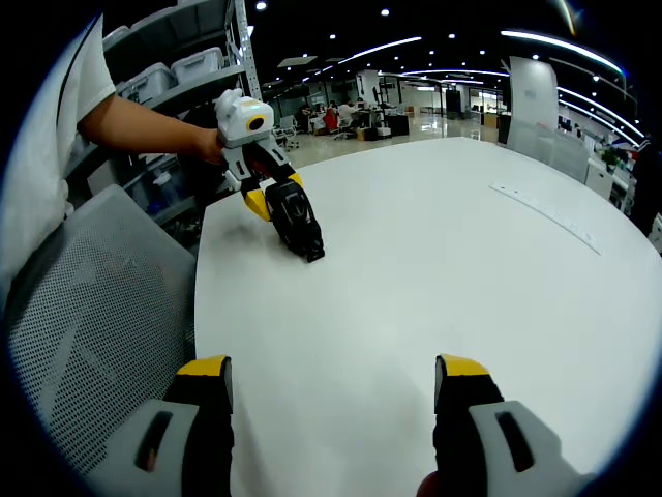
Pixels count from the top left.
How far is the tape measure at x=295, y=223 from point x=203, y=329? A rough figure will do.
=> Approximately 6 in.
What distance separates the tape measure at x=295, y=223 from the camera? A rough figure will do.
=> Approximately 10 in.
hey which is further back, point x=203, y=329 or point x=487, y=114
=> Point x=487, y=114.
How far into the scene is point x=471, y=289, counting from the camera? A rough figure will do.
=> Approximately 8 in.
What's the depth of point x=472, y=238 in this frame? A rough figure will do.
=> Approximately 10 in.
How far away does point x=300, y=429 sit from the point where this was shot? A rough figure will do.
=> Approximately 5 in.
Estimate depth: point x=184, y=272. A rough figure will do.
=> Approximately 11 in.
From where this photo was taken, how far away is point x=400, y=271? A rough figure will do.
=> Approximately 9 in.
